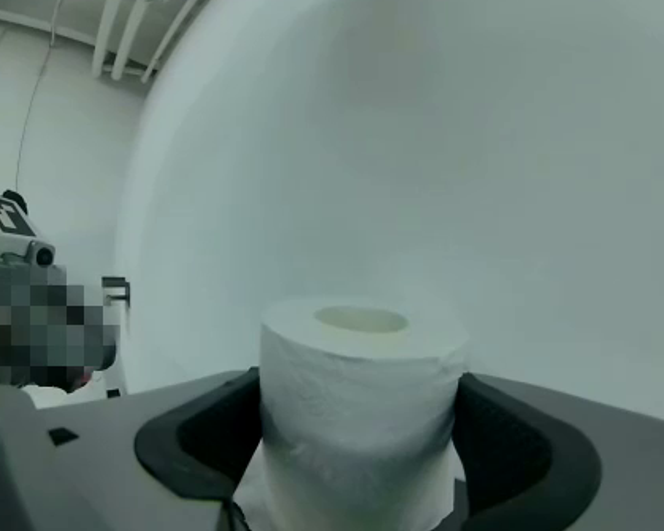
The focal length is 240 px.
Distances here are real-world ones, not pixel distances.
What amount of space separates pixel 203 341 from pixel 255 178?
0.778 feet

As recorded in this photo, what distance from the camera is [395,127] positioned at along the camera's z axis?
0.494ft

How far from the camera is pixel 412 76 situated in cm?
14.2

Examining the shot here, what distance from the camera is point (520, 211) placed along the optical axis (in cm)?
10.4

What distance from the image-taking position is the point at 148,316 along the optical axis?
548 mm

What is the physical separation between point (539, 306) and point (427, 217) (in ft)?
0.27

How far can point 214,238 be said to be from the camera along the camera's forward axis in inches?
11.92

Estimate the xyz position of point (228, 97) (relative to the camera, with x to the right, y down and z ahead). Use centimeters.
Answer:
(-17.3, -27.1, 32.6)

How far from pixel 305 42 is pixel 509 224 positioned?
301 mm

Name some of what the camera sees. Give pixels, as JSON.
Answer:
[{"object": "toilet paper roll", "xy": [360, 430]}]

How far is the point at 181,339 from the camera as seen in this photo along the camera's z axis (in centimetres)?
37.6

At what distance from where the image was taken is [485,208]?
11.6cm

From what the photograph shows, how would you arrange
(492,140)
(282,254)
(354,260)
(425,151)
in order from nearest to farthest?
(492,140) < (425,151) < (354,260) < (282,254)

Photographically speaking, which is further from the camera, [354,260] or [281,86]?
[281,86]

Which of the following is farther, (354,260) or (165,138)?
(165,138)

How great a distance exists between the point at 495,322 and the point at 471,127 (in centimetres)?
11.6

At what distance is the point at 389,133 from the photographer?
0.504 ft

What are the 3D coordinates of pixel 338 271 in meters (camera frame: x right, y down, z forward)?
(0.005, 0.005, 0.177)
